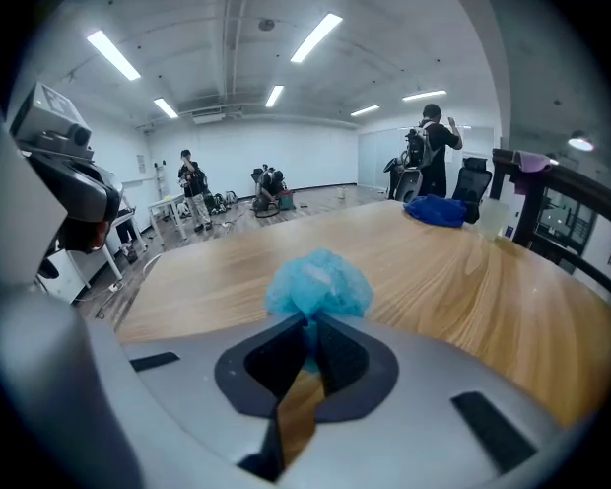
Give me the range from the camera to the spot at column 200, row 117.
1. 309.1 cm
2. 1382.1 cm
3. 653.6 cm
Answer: 1
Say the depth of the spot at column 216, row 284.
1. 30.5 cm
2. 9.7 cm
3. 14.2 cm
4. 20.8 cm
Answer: 4
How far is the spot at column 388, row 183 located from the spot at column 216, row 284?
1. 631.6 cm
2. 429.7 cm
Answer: 1
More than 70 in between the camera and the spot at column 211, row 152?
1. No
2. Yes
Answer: 2
